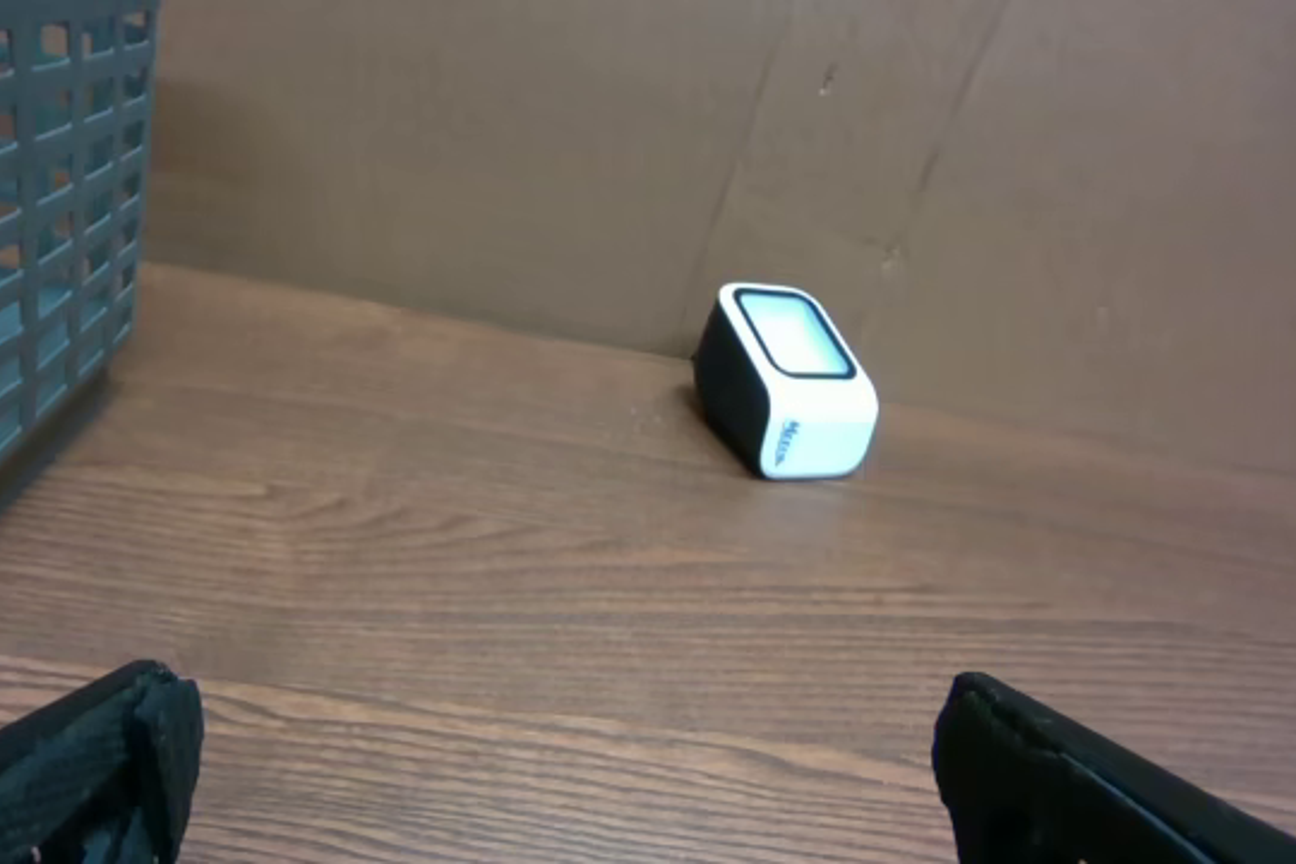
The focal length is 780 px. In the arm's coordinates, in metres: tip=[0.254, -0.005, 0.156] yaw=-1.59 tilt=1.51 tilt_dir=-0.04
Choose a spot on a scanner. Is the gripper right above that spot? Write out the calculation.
Scanner: at (786, 380)
Spot straight below the gripper: below the picture
Error right in the picture ~ 0.171 m
Error up in the picture ~ 0.371 m
Picture right, in the arm's axes = (cos(yaw), sin(yaw)) = (cos(-1.59), sin(-1.59)) = (-0.019, -1.000)
Picture up, in the arm's axes = (-sin(yaw), cos(yaw)) = (1.000, -0.019)
Move = error right * picture right + error up * picture up = 0.171 * (-0.019, -1.000) + 0.371 * (1.000, -0.019) = (0.368, -0.178) m
New position = tip + move = (0.254, -0.005) + (0.368, -0.178) = (0.622, -0.183) m
Length of the move = sqrt(0.368**2 + (-0.178)**2) = 0.409 m
Lined up (within 0.02 m)? 0.409 >= 0.02, so no
